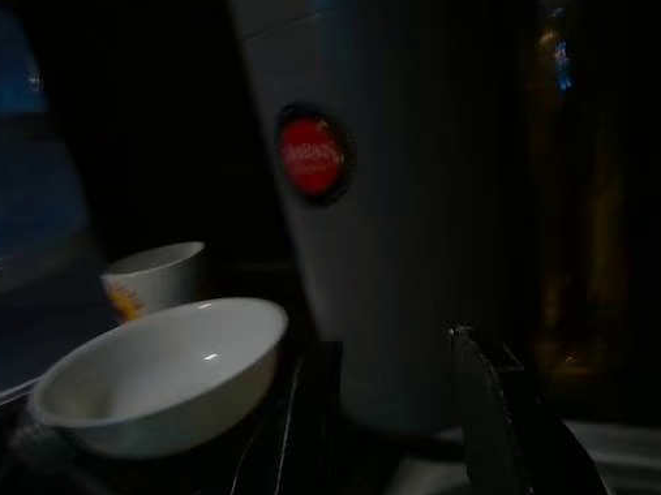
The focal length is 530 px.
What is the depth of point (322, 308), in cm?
29.3
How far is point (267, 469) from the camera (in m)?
0.071
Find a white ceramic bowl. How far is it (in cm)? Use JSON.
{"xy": [164, 382], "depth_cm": 38.1}
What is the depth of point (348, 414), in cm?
30.9
